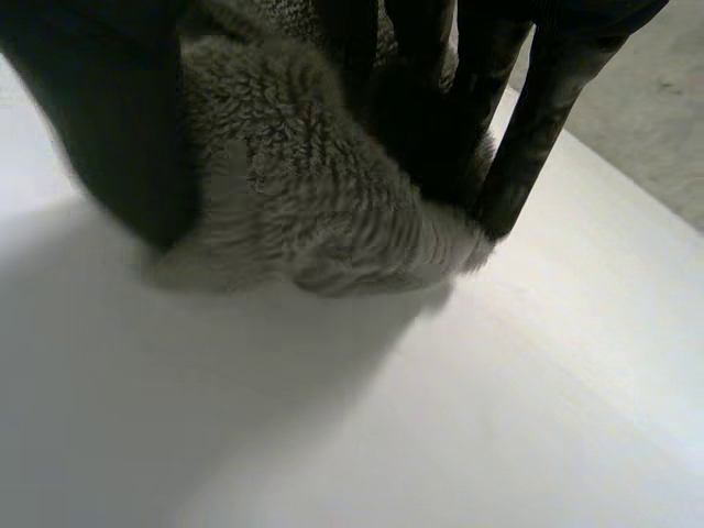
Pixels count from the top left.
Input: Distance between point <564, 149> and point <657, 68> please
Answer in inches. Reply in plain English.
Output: Measured in 3D, the distance from point <564, 149> to point <657, 68> is 5.8 in.
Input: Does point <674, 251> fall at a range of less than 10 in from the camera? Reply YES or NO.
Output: NO.
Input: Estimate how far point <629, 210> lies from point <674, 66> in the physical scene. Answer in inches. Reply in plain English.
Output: Point <674, 66> and point <629, 210> are 7.6 in apart.
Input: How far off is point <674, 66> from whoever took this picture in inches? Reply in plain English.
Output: Relative to the camera, point <674, 66> sits at a depth of 21.1 in.
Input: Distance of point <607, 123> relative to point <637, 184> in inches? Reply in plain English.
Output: The distance separating point <637, 184> and point <607, 123> is roughly 3.8 in.
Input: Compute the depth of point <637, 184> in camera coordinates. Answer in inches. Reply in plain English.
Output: Point <637, 184> appears at a camera distance of 23.9 in.
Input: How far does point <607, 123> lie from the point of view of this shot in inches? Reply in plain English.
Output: Seen from the camera, point <607, 123> lies at a depth of 23.3 in.
